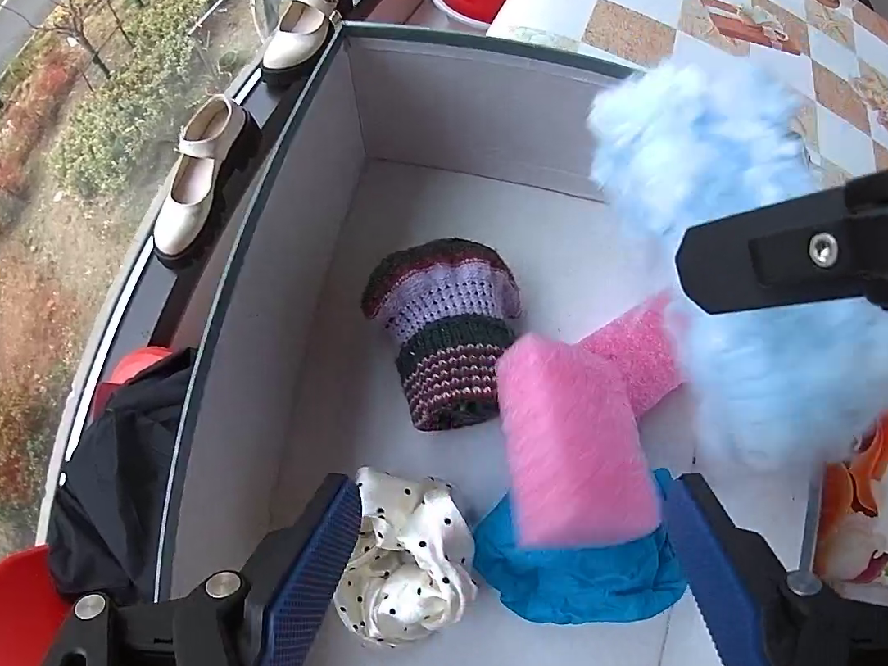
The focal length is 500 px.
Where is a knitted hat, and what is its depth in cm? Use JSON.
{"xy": [444, 326], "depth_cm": 19.0}
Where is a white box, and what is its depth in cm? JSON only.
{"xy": [329, 219], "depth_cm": 22.2}
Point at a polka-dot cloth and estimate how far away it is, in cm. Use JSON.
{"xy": [407, 564], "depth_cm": 16.8}
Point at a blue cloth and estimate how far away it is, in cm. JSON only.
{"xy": [575, 580], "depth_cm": 17.5}
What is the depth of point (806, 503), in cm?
14.6
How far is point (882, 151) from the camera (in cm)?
32.7
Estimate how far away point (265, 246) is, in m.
0.154
